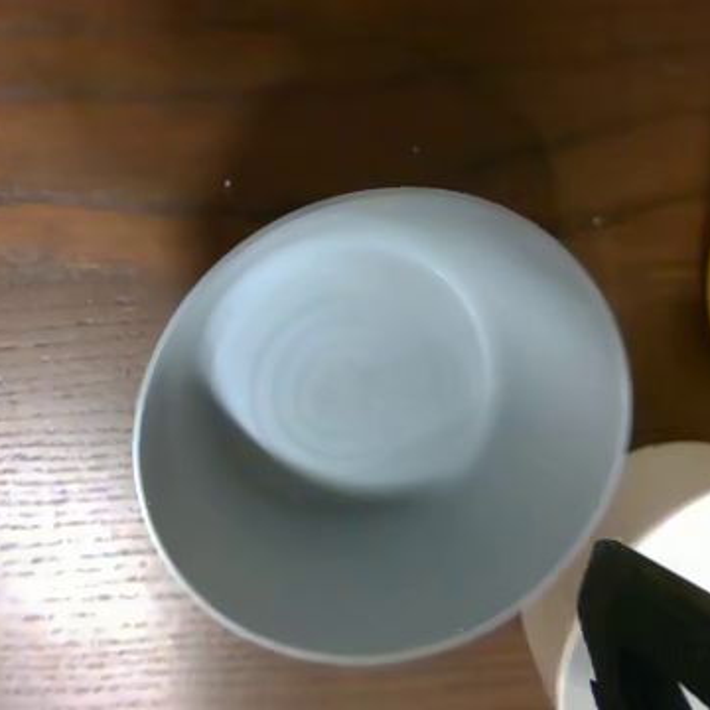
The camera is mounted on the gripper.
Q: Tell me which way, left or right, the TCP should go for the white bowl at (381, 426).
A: Right.
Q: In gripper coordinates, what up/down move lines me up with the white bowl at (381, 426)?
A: 33 millimeters down.
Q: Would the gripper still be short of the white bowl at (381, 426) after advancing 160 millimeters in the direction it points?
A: No.
